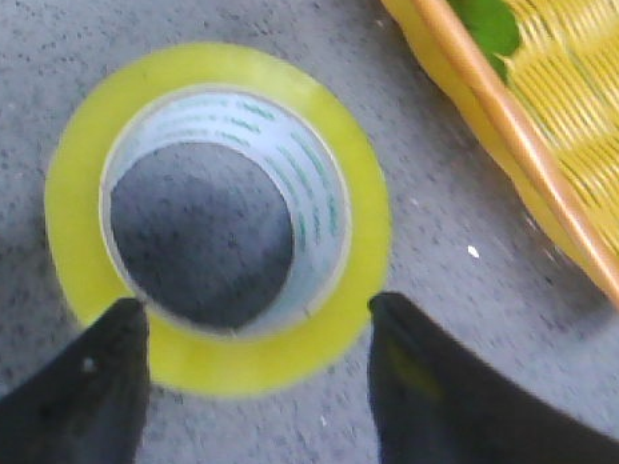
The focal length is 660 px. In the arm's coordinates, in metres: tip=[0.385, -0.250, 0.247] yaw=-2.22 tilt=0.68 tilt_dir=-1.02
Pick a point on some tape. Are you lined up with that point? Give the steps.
Tape: at (230, 96)
Spot straight below the gripper: (173, 368)
Gap right in the image ≈ 0.015 m
Gap up in the image ≈ 0.088 m
Image right, in the arm's axes = (cos(yaw), sin(yaw)) = (cos(-2.22), sin(-2.22)) = (-0.605, -0.797)
Image up, in the arm's axes = (-sin(yaw), cos(yaw)) = (0.797, -0.605)
Move = gap right · image right + gap up · image up = 0.015 · (-0.605, -0.797) + 0.088 · (0.797, -0.605) = (0.061, -0.065) m
Target = tip + move = (0.385, -0.250) + (0.061, -0.065) = (0.446, -0.315) m
Distance to move = √(0.061² + (-0.065)²) = 0.089 m
Lined up (within 0.02 m)? 0.089 ≥ 0.02, so no
